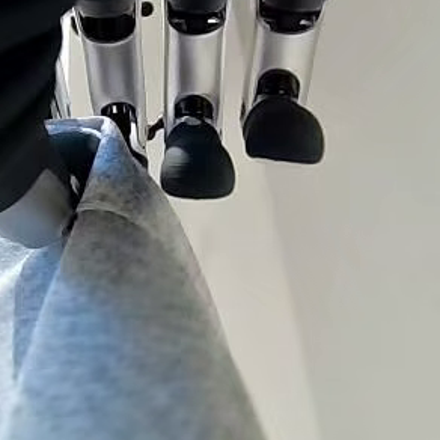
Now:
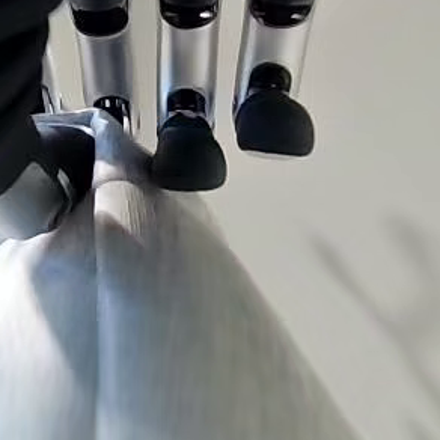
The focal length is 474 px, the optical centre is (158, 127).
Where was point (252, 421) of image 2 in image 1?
out of view
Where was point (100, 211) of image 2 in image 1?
moved
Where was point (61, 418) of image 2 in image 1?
out of view
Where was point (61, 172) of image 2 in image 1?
on the gripper
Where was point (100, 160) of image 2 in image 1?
moved
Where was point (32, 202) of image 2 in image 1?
on the gripper
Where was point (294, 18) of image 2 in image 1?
on the gripper
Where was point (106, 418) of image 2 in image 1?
out of view
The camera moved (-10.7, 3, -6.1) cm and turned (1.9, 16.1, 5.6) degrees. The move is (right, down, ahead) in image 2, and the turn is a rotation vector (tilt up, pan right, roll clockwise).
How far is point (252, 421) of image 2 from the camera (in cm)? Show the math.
In image 1: out of view, so can't triangulate
Estimated depth ≈ 8.2 cm
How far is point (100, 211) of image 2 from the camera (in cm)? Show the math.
In image 1: it moved, so can't triangulate
Estimated depth ≈ 11.1 cm
